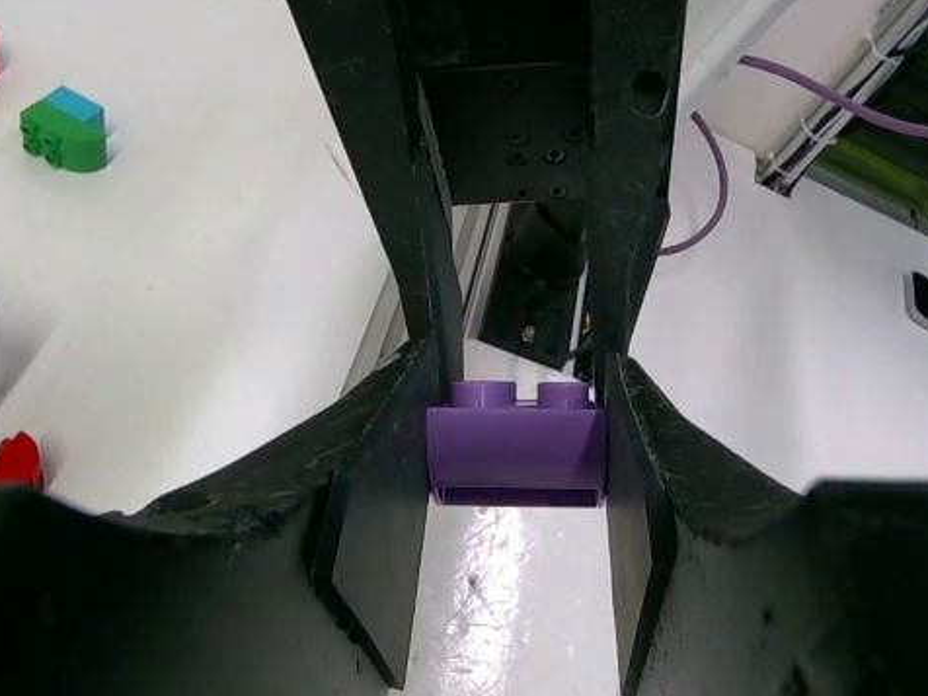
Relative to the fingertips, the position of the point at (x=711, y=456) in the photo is lower.
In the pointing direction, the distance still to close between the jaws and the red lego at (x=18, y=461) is 8.3 cm.
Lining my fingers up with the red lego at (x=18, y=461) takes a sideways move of 25.4 cm left.
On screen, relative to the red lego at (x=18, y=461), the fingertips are higher.
